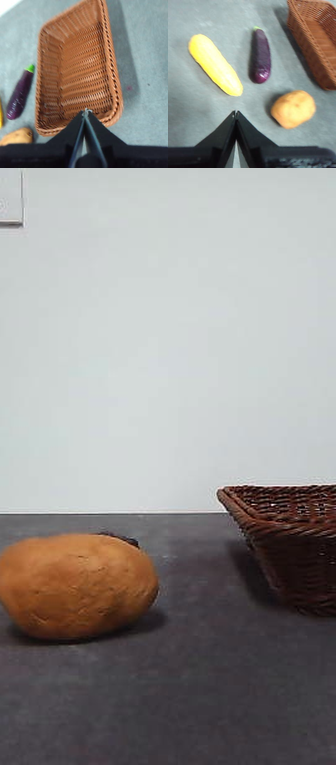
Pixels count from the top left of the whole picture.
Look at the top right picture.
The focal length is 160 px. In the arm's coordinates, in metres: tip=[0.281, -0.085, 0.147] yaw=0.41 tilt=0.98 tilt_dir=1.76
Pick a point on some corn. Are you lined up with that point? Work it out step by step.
Corn: at (215, 64)
Where the gripper would land if lowered straight down: (207, 149)
Offset right in the image ≈ -0.007 m, after correcting for the viewing angle (in raw pixels, the point is right of the landing spot)
Offset up in the image ≈ 0.130 m
Image right, in the arm's axes = (cos(yaw), sin(yaw)) = (cos(0.41), sin(0.41)) = (0.917, 0.399)
Image up, in the arm's axes = (-sin(yaw), cos(yaw)) = (-0.399, 0.917)
Move = offset right · image right + offset up · image up = -0.007 · (0.917, 0.399) + 0.130 · (-0.399, 0.917) = (-0.058, 0.116) m
Target = tip + move = (0.281, -0.085) + (-0.058, 0.116) = (0.223, 0.031) m
Distance to move = √((-0.058)² + 0.116²) = 0.130 m
Lined up (within 0.02 m)? 0.130 ≥ 0.02, so no
